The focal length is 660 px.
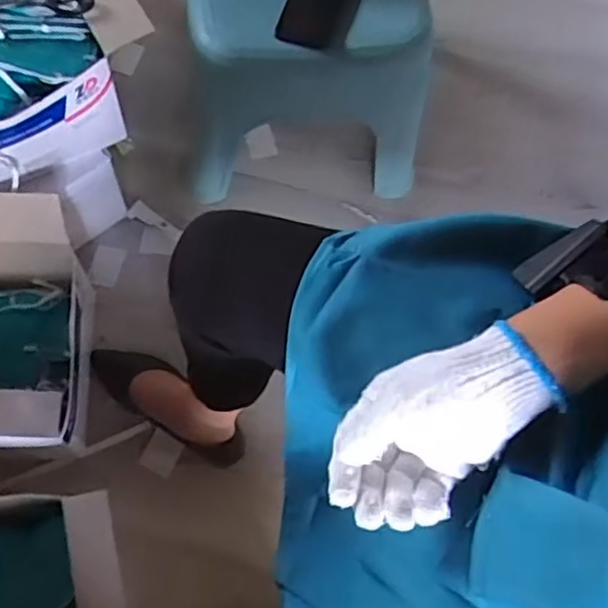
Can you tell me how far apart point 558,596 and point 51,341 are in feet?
2.56

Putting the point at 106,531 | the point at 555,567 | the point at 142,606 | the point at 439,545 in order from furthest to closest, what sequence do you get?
the point at 142,606 > the point at 106,531 > the point at 439,545 > the point at 555,567

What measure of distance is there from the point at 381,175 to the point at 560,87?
0.59m

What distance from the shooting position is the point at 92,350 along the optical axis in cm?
100.2

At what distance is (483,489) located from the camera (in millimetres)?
474

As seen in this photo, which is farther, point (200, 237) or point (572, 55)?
point (572, 55)

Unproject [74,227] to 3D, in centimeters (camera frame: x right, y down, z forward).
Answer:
(-37.2, -12.4, 103.8)

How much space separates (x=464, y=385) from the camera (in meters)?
0.43

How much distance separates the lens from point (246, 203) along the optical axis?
1.16m

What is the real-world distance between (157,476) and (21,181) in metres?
0.47

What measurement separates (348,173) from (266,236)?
25.95 inches

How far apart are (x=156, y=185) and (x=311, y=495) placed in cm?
69.6

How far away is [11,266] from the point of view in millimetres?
939

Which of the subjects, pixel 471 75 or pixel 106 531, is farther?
pixel 471 75

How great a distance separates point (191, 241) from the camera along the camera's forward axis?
0.60 m

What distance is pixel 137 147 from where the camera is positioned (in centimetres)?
114.7

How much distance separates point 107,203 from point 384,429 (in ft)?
2.44

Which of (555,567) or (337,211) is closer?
(555,567)

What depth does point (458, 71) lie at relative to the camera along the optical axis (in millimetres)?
1345

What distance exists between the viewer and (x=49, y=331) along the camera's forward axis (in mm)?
977

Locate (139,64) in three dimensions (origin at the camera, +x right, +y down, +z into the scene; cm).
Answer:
(-31.8, -46.2, 122.5)

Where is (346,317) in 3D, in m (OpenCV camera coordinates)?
(0.032, 0.010, 0.522)

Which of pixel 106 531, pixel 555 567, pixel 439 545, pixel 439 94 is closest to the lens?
pixel 555 567
